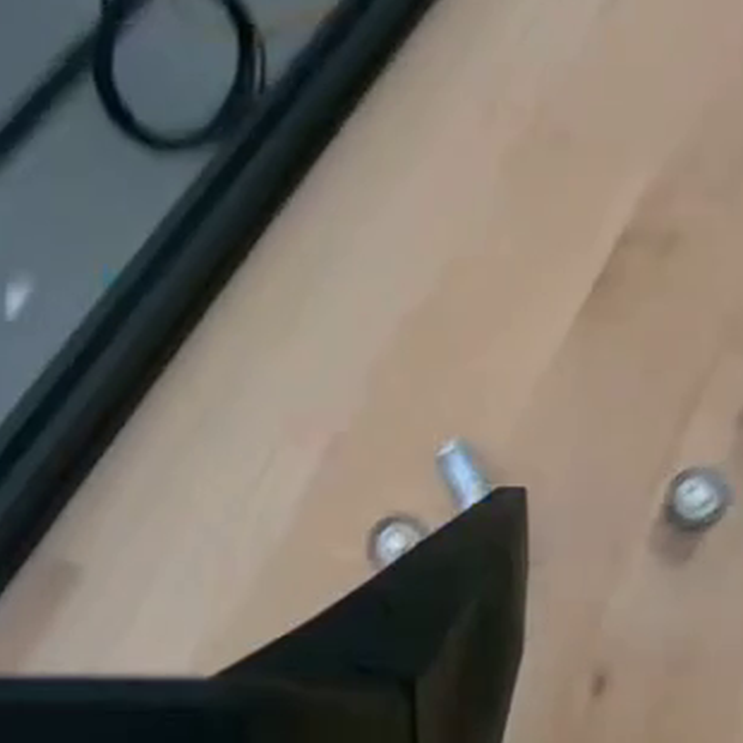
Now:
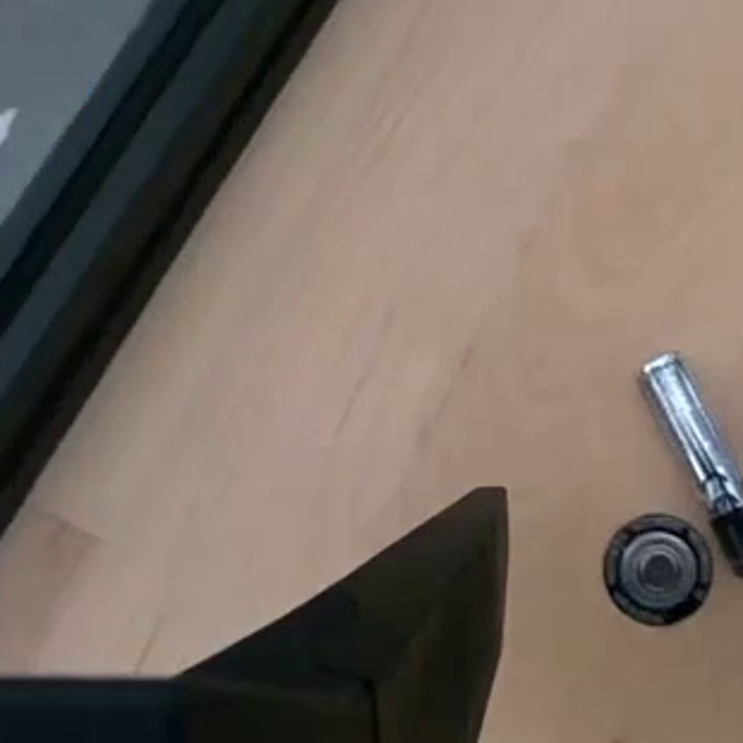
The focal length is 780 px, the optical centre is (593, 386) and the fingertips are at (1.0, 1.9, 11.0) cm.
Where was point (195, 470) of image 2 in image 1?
[151, 528]
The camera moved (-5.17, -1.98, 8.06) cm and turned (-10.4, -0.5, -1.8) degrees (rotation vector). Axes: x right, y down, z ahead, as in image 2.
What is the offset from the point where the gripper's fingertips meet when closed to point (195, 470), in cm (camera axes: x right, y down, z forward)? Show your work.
Match in image 1: (151, 528)
Lens distortion: small
Corrected for the turn = (151, 528) rotated by (10.4, 0.5, 1.8) degrees = (164, 371)
Parallax in y = 371 - 470 = -99 px
Pixels from centre = 371 - 386 = -15 px
Depth = (focal length · move down - pixels from centre · move ahead) / parallax = (780 · (-1.98) - (-15) · 8.06) / (-99) = (-1544.4 - (-120.9)) / (-99) = -1423.5 / (-99) = 14.4 cm
Right of the camera = (x - centre x) · depth / focal length = (195 - 593) · 14.4 / 780 = -7.3 cm
Down from the camera = (y - centre y) · depth / focal length = (470 - 386) · 14.4 / 780 = 1.6 cm
Offset = (right, down, depth) - fingertips = (-7.3, 1.6, 14.4) - (1.0, 1.9, 11.0) = (-8.3, -0.3, 3.4) cm
Between the fingers? no
